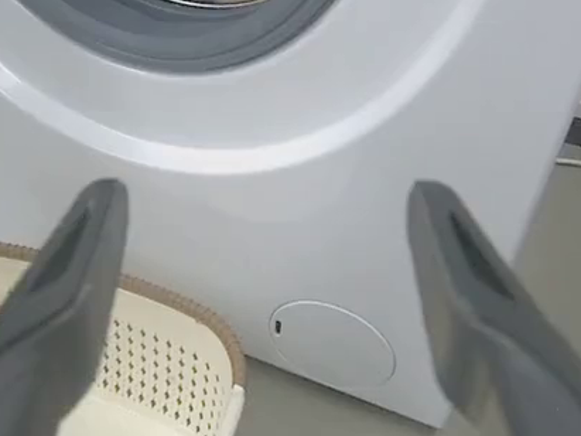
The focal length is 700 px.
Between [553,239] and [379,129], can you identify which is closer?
[379,129]

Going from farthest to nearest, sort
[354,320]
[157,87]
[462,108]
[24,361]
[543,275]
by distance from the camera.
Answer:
[543,275] > [354,320] > [157,87] > [462,108] > [24,361]

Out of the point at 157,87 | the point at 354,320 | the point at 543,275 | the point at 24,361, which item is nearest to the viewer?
the point at 24,361

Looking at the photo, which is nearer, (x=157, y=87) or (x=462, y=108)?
(x=462, y=108)

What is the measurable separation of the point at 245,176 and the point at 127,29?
14.2 cm

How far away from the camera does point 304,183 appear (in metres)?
0.504

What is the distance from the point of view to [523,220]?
45.7 cm

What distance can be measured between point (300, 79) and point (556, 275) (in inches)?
19.54

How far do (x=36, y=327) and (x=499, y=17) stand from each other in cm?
35.0

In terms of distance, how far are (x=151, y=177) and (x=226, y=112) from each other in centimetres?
9.3

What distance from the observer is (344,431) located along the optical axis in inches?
26.15

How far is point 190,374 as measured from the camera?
23.41 inches

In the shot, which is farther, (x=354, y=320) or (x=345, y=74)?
(x=354, y=320)

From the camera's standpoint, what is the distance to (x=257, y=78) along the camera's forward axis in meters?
0.483

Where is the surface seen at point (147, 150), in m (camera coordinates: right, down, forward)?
(-0.116, -0.055, 0.553)

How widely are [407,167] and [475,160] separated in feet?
0.145

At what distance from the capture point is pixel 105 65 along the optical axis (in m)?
0.527

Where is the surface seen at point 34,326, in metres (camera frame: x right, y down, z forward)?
(-0.030, 0.013, 0.081)

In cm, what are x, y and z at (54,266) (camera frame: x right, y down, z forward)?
(-3.2, 0.7, 9.2)

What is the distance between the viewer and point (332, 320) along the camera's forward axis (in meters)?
0.591

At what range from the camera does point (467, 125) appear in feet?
1.398

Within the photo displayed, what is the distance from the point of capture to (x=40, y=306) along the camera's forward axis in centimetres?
8.3

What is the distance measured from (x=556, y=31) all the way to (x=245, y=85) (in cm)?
21.3
